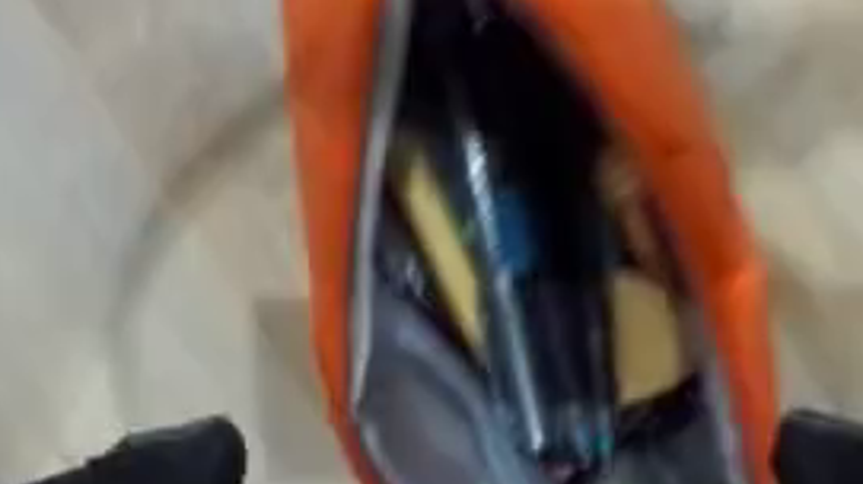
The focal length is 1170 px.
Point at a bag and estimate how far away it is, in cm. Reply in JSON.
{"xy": [539, 326], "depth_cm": 30.9}
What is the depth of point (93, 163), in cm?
34.0
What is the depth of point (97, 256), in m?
0.347
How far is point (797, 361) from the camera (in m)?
0.365
